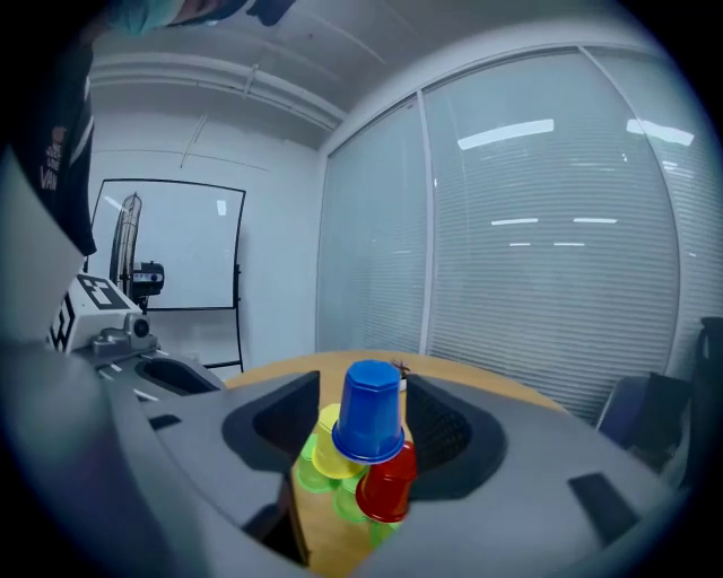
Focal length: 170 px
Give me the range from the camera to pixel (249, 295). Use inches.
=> 50.9 in
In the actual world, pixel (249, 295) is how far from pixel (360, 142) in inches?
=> 62.4 in
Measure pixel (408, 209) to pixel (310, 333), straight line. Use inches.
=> 53.0 in
